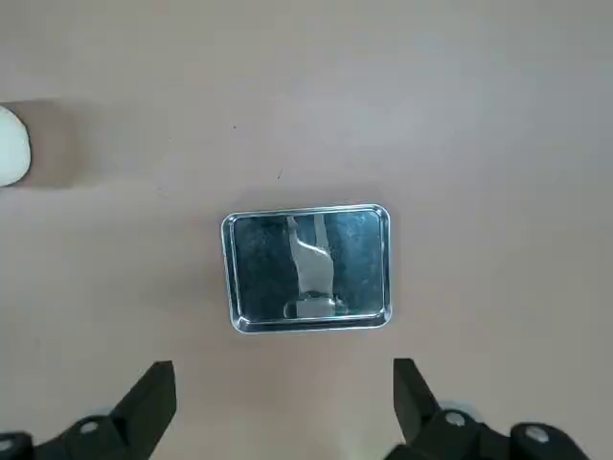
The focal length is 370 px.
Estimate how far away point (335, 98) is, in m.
0.558
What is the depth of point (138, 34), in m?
0.550
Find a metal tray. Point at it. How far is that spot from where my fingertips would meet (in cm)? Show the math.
Where the fingertips would meet: pixel (287, 361), depth ≈ 15.6 cm
Metal tray: pixel (307, 268), depth ≈ 60.6 cm
Ahead = object depth - fingertip depth = 60.6 - 15.6 = 45.0 cm
Right of the fingertips ≈ 0.9 cm
Down from the fingertips ≈ 0.6 cm
Total distance = √(ahead² + right² + down²) = √(45.0² + 0.9² + 0.6²) = 45.0 cm
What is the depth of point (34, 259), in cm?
62.1
